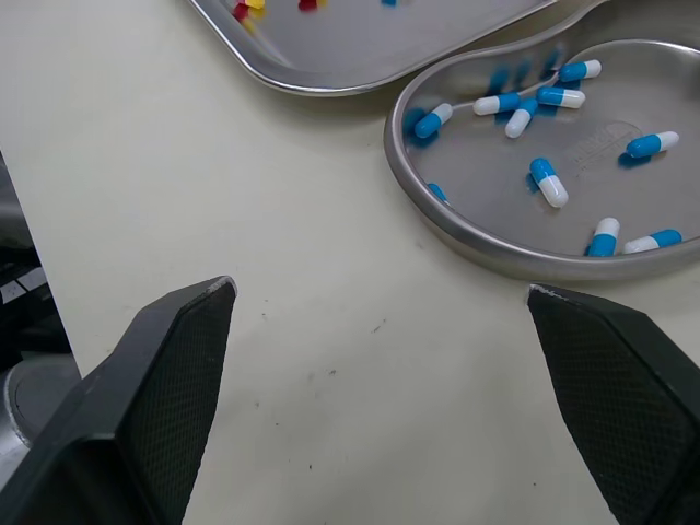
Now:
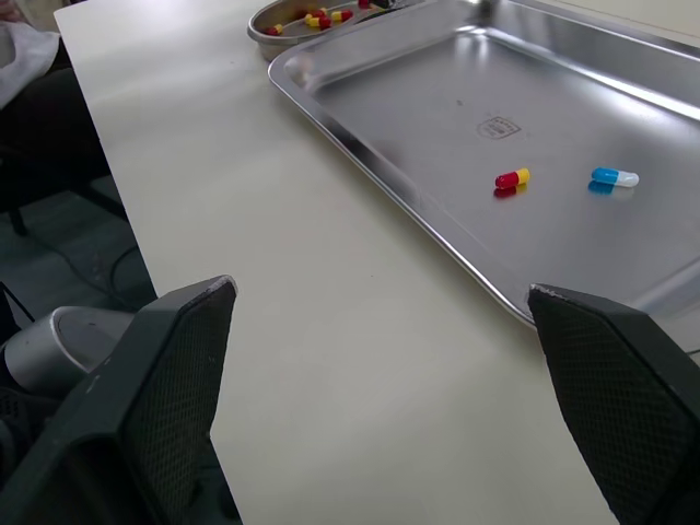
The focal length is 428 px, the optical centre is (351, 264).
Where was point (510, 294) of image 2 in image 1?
[248, 61]
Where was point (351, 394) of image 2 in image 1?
[134, 154]
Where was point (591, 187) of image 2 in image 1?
[377, 0]
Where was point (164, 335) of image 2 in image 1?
on the gripper
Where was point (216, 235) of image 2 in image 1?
[43, 47]
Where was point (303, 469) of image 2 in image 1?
[87, 203]
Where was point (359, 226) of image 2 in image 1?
[172, 36]
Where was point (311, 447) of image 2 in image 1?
[95, 189]
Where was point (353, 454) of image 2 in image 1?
[126, 191]
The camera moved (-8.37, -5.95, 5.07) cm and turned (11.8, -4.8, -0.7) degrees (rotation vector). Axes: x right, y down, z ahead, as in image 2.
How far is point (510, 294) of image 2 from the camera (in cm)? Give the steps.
In image 1: (248, 61)
Lens distortion: small
With the camera's turn undone = (248, 61) rotated by (-11.8, 4.8, 0.7) degrees = (293, 162)
Parallax in x = 293 − 510 = -217 px
Pixels from centre = 293 − 351 = -58 px
Depth = (focal length × move right − pixels from centre × move ahead) / parallax = (428 × (-8.37) − (-58) × 5.07) / (-217) = (-3582.36 − (-294.06)) / (-217) = -3288.3 / (-217) = 15.2 cm
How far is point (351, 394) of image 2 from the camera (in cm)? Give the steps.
In image 1: (134, 154)
Lens distortion: small
With the camera's turn undone = (134, 154) rotated by (-11.8, 4.8, 0.7) degrees = (184, 245)
Parallax in x = 184 − 351 = -167 px
Pixels from centre = 184 − 351 = -167 px
Depth = (focal length × move right − pixels from centre × move ahead) / parallax = (428 × (-8.37) − (-167) × 5.07) / (-167) = (-3582.36 − (-846.69)) / (-167) = -2735.67 / (-167) = 16.4 cm
